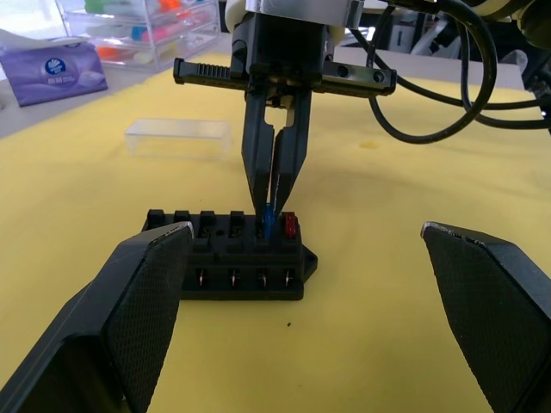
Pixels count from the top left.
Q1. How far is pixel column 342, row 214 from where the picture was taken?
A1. 9.4 in

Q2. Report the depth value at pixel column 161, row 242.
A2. 3.1 in

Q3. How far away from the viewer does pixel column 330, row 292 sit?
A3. 7.3 in

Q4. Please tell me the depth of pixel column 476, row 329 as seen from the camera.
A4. 2.9 in

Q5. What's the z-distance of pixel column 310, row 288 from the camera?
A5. 7.5 in

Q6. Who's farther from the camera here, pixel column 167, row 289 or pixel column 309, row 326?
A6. Pixel column 309, row 326

